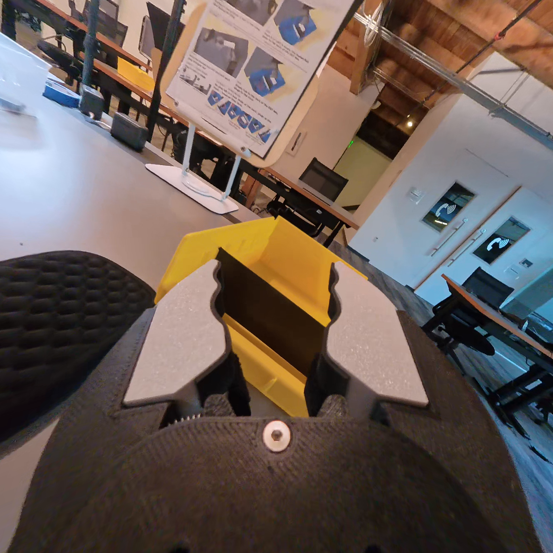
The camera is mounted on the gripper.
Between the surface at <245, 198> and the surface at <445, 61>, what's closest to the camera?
surface at <245, 198>
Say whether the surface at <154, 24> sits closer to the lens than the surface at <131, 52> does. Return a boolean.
True
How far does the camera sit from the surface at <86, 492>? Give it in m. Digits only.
0.04
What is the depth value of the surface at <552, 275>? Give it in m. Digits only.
4.01
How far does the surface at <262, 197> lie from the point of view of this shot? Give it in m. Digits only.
4.43
